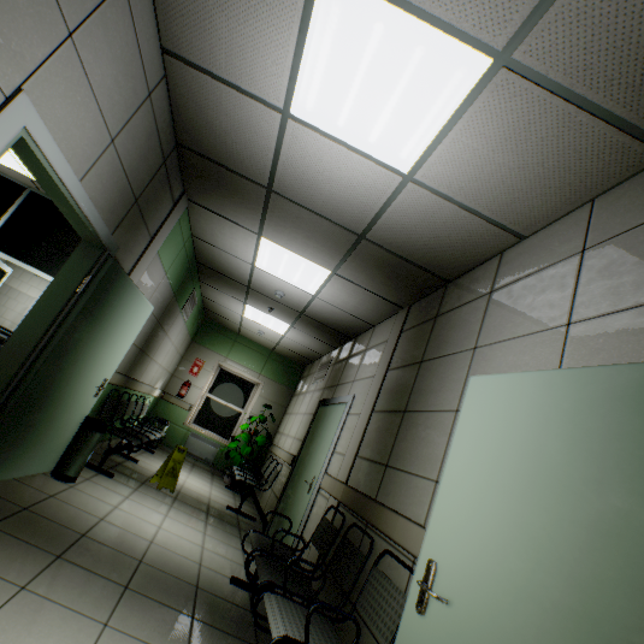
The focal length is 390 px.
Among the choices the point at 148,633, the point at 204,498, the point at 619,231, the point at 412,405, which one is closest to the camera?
the point at 619,231

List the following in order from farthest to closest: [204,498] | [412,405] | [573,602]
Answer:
[204,498], [412,405], [573,602]

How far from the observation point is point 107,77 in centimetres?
221

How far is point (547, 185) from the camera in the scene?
8.00 feet

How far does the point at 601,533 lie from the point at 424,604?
0.89m

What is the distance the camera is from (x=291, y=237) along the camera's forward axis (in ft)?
14.1

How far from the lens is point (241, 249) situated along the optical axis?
5.16 metres

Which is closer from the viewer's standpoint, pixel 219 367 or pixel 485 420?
pixel 485 420

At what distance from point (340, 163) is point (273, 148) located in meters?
0.58

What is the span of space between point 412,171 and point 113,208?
239 centimetres

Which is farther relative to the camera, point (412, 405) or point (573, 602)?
point (412, 405)

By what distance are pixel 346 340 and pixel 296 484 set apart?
2482mm

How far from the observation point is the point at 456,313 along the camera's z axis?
11.4 ft

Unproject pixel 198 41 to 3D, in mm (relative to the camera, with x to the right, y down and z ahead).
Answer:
(-822, -1854, 2385)

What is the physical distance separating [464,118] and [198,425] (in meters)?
9.16

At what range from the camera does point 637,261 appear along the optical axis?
1.92 metres

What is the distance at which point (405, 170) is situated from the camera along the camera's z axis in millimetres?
2749

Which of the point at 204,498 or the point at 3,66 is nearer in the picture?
the point at 3,66

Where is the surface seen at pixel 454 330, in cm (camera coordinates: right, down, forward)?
(111, 6, 336)

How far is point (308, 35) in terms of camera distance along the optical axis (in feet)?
6.85

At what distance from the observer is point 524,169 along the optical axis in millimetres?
2384

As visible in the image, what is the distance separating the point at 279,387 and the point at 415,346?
6686 mm

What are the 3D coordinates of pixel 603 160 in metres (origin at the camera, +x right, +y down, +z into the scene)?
(1.53, -0.89, 2.16)
